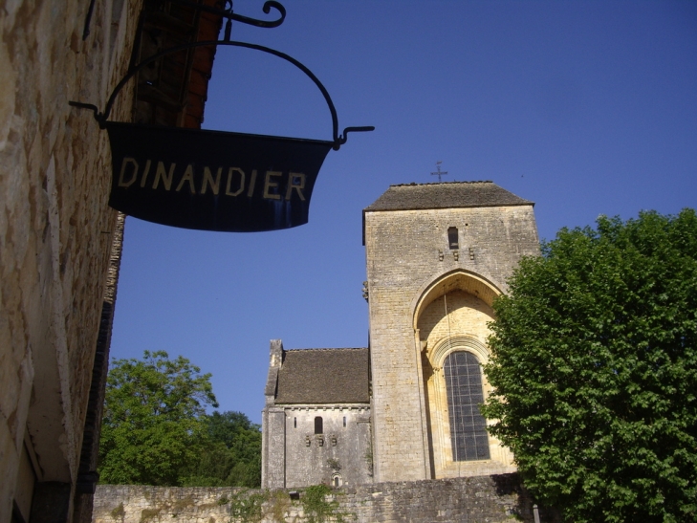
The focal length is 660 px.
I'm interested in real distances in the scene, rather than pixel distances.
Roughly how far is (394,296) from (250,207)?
17599 mm

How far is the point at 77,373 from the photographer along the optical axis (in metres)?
4.63

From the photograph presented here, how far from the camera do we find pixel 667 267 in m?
13.9

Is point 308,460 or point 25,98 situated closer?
point 25,98

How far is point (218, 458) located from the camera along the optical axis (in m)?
52.7

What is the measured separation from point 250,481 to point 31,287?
49.1m

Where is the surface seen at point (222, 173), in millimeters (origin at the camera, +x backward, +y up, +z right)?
(-3282, 440, -632)

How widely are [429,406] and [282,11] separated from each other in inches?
706

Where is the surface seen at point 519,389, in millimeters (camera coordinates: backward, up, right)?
(-14771, -2887, 3858)

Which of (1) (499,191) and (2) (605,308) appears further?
(1) (499,191)

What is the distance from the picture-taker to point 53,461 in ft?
15.1

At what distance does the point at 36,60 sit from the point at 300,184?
162 centimetres

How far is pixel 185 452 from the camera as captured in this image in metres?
29.8

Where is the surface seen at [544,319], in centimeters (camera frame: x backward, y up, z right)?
(-1509, -134, 451)

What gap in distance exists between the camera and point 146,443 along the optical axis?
95.7ft

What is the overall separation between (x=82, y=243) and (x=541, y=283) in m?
13.7

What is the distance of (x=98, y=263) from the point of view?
5.33 m

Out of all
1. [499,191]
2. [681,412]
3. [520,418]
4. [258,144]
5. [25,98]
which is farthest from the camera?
[499,191]

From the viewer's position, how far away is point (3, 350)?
2.01 m

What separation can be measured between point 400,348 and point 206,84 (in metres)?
14.0

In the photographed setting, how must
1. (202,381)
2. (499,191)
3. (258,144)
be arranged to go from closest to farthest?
(258,144) → (499,191) → (202,381)

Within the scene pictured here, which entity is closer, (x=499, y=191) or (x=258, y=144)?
(x=258, y=144)

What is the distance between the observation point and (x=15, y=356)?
86.7 inches
